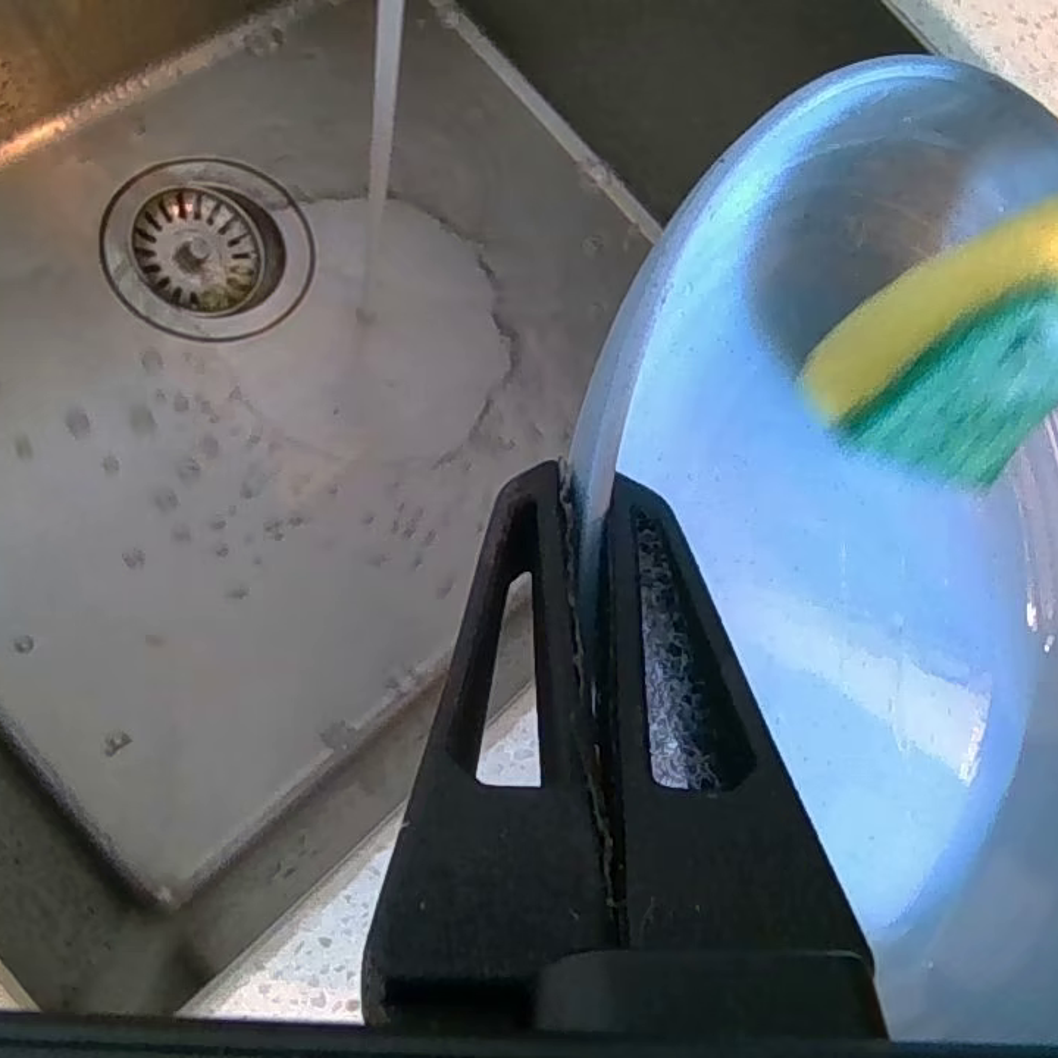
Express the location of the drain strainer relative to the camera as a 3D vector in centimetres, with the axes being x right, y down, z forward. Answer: (-16.7, -19.5, 58.9)
